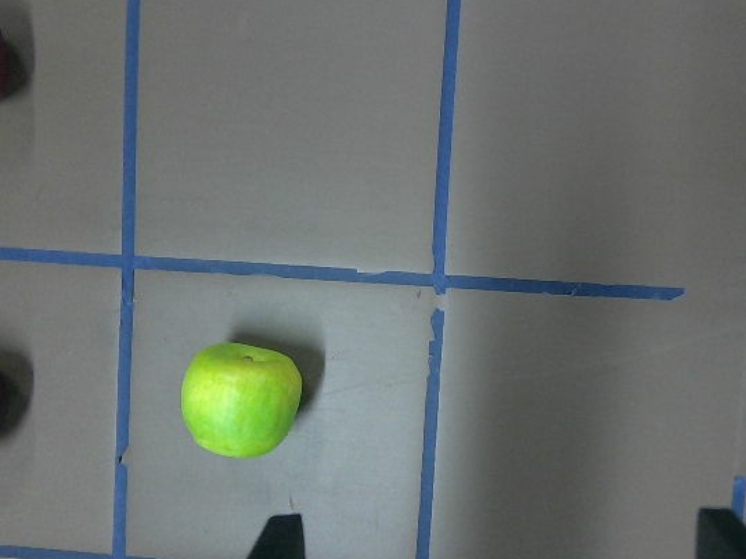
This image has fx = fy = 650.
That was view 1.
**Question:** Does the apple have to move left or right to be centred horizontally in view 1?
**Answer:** Right

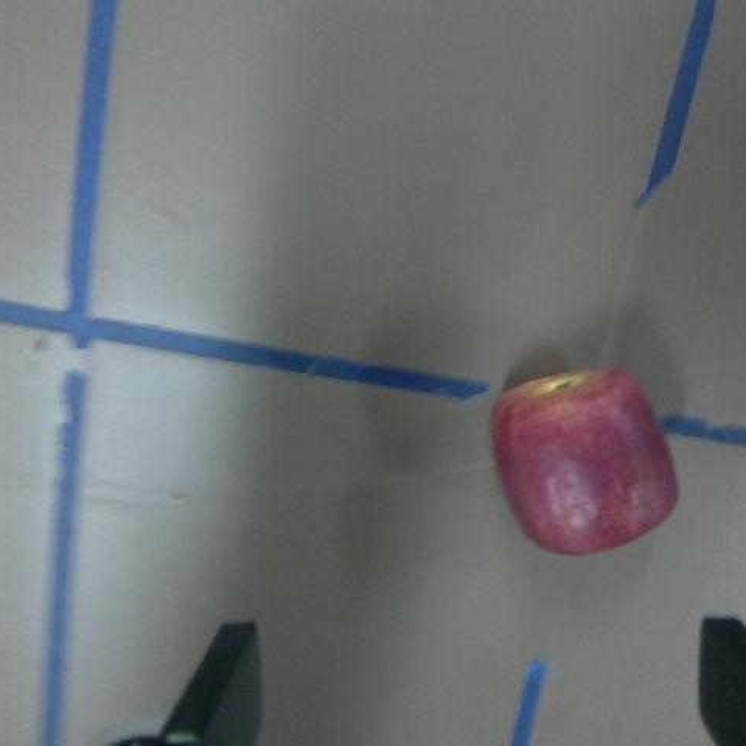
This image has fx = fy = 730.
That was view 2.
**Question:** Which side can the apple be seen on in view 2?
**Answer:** Right

